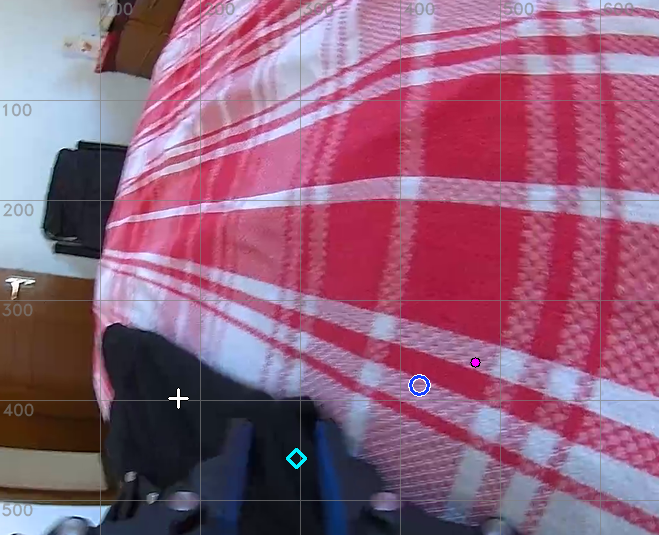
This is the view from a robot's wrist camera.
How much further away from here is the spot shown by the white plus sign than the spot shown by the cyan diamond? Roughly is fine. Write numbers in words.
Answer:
sixty-one millimetres
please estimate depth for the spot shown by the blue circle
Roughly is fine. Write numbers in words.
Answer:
ninety-two millimetres
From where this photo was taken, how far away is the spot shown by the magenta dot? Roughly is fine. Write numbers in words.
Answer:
eighty-two millimetres
